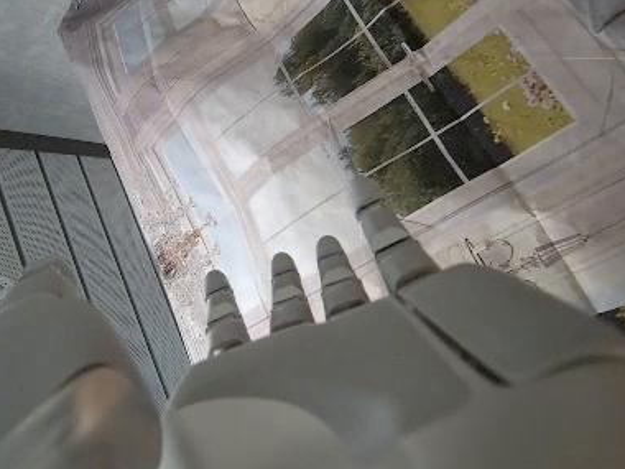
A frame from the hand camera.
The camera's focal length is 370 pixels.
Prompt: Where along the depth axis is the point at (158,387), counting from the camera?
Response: 1.386 metres.

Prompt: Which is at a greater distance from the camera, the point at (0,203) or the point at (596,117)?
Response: The point at (0,203).

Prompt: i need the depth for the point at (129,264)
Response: 1.512 metres.

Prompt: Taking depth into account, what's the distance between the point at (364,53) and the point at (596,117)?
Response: 0.288 metres.

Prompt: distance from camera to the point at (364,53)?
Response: 0.582 metres.

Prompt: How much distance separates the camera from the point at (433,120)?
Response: 0.545 metres.

